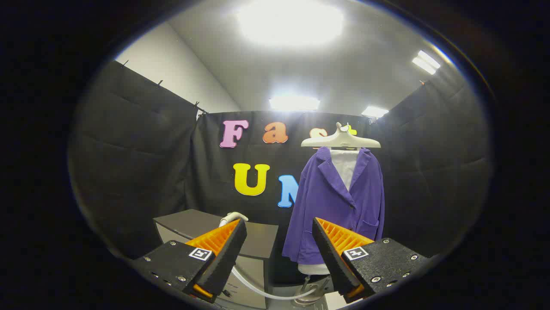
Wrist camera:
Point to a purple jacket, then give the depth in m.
(337,206), 0.490 metres
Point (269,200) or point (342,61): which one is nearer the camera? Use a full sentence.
Out of point (269,200) and point (342,61), closest to the camera is point (269,200).
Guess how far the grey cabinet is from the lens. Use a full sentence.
From where the picture was taken, the grey cabinet is about 0.452 metres away.
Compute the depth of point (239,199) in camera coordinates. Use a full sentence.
The range from the camera to point (239,199) is 1.063 metres.
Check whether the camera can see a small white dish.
no
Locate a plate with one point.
This image doesn't seem to have a plate in it.
